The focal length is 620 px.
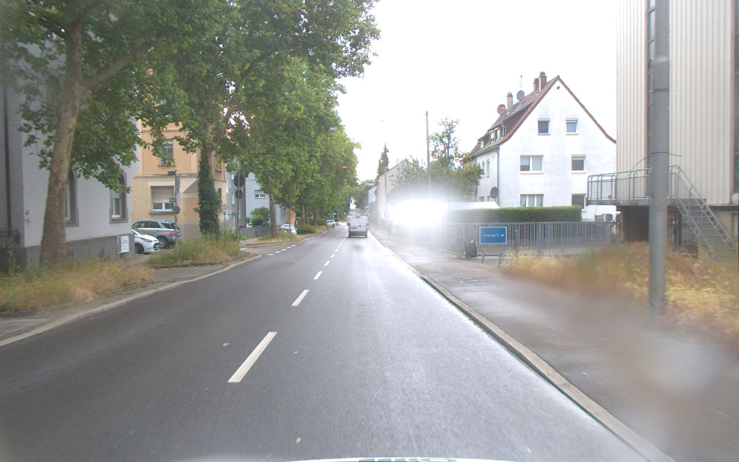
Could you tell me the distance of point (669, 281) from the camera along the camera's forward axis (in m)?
8.93

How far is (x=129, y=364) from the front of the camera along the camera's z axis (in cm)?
701

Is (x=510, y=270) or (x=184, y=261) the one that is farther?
(x=184, y=261)

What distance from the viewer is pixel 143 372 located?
6.68 metres

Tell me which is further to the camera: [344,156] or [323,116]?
[344,156]

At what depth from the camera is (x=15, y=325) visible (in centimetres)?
935

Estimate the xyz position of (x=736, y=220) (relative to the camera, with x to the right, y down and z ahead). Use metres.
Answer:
(11.43, -0.22, 19.70)

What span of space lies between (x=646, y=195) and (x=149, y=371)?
20803 millimetres

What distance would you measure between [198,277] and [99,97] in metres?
5.51

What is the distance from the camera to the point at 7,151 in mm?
21433

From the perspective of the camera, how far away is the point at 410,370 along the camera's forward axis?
22.7 ft

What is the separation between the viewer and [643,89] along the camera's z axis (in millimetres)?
25481

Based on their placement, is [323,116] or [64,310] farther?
[323,116]

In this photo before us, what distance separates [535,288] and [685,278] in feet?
12.9

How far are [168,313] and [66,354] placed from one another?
3.39 m

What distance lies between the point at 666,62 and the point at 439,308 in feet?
18.4

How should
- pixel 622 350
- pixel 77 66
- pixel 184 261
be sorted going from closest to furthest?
pixel 622 350 < pixel 77 66 < pixel 184 261

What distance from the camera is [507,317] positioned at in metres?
10.2

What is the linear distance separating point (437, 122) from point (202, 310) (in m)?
39.3

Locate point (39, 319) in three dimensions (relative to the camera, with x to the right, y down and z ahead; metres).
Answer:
(-5.32, 1.39, 9.83)

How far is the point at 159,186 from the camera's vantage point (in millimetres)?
45208

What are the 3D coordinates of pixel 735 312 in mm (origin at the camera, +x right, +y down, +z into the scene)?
(4897, 1099, 8455)

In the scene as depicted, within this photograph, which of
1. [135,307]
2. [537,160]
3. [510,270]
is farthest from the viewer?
[537,160]
